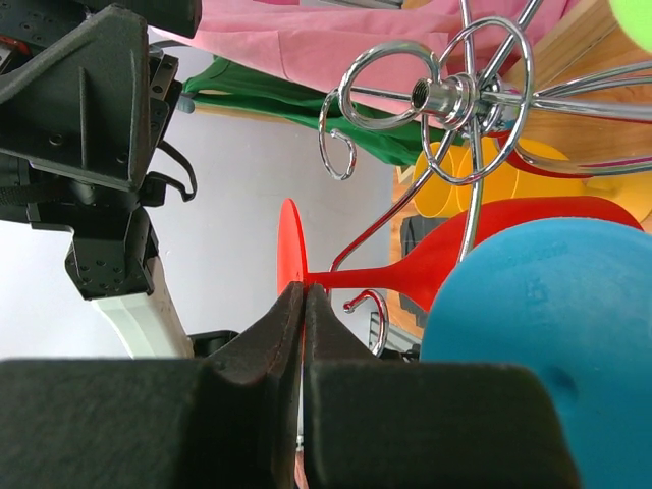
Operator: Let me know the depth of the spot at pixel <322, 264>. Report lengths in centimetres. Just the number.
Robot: 92.4
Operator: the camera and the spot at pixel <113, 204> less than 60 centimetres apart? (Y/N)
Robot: Y
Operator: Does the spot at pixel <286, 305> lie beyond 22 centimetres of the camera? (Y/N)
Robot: N
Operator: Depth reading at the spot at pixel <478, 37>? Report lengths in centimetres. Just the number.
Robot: 46.1
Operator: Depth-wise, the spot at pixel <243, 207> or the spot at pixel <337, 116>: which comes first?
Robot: spot at pixel <337, 116>
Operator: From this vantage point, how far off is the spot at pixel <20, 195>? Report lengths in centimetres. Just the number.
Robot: 26.7
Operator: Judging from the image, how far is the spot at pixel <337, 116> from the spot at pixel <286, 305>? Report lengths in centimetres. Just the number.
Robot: 38.8
